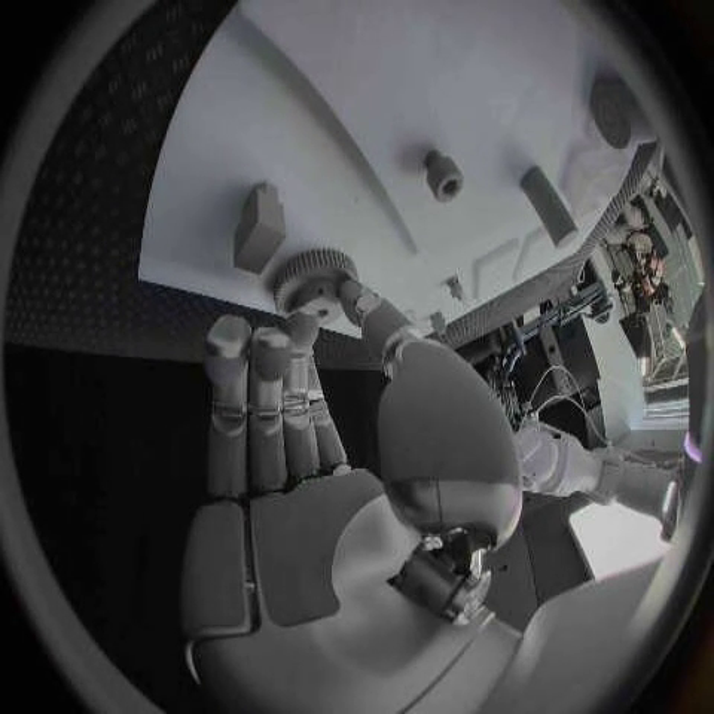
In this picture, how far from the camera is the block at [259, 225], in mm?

57 millimeters

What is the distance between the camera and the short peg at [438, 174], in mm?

58 millimeters

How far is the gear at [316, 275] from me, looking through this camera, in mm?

111 millimeters

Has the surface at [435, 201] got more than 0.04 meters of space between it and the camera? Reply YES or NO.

YES

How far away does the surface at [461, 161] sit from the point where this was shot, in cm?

6.5 centimeters

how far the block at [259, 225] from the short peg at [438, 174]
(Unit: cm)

6.5 centimeters

